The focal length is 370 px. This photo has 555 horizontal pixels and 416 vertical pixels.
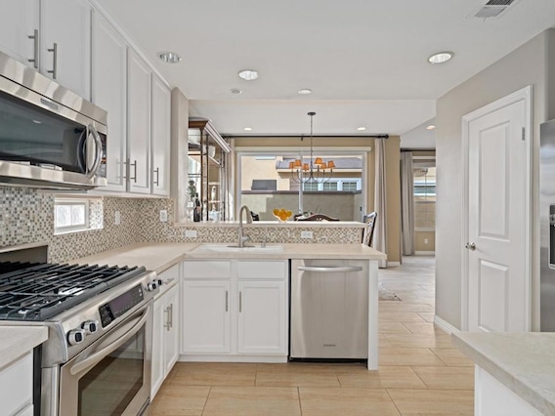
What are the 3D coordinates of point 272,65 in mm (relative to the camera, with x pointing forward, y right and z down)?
(2873, -44, -1113)

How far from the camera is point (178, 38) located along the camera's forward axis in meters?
2.42

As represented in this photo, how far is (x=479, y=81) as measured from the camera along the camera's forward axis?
124 inches

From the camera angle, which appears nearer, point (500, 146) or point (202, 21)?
point (202, 21)

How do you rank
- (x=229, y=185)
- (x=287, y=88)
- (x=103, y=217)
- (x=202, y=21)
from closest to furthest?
(x=202, y=21)
(x=103, y=217)
(x=287, y=88)
(x=229, y=185)

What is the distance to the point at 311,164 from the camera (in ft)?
23.5

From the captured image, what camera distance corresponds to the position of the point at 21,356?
3.26 feet

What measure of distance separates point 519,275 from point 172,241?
2833 millimetres

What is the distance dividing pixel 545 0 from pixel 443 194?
2.06m

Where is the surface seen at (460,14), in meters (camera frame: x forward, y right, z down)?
(2.14, 1.05, -1.11)

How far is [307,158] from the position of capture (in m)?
7.60

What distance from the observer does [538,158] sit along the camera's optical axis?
2519 millimetres

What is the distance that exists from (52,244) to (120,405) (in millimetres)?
1025

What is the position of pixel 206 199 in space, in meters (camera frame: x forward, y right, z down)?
(5.18, -1.01, -0.12)

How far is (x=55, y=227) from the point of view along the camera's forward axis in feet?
7.11

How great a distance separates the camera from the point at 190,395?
237cm

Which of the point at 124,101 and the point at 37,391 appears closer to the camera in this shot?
the point at 37,391

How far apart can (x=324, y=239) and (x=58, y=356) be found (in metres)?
2.59

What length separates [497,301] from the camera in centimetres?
292

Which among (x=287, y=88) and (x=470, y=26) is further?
(x=287, y=88)

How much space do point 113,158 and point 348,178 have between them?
6288 millimetres

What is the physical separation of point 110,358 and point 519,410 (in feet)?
4.54

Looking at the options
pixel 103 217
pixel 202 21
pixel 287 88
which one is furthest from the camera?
pixel 287 88
